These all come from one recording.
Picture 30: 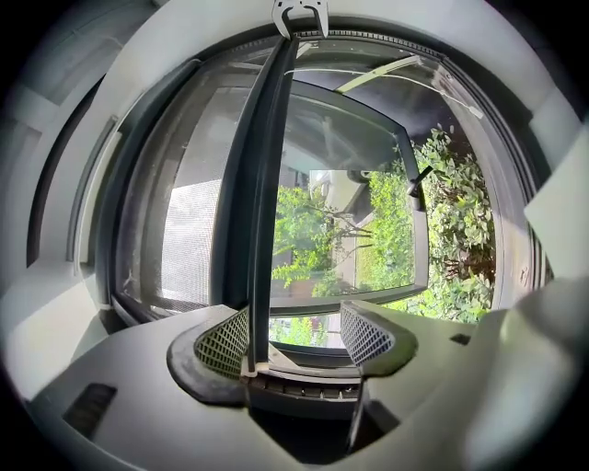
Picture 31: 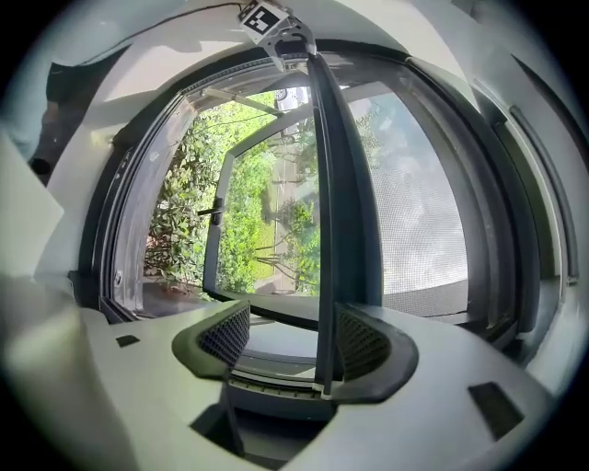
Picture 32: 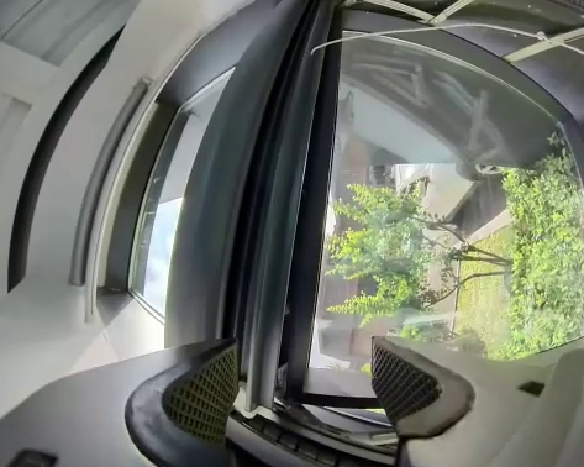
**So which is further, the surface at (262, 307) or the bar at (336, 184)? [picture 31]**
surface at (262, 307)

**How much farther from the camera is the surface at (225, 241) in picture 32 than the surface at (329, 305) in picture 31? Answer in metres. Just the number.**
0.042

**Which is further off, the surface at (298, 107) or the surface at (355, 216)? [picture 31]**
surface at (298, 107)

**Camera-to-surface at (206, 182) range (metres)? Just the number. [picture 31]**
0.631

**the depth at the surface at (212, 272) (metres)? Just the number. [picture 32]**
0.129

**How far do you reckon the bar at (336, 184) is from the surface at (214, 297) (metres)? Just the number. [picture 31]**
0.500

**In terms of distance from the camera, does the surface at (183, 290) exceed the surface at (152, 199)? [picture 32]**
No

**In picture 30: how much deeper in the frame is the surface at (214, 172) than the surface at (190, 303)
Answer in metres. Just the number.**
0.059

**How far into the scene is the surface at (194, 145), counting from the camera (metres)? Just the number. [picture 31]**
0.537

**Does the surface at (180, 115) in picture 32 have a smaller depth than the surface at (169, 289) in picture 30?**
No

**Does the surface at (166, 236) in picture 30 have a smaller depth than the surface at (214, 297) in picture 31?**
Yes

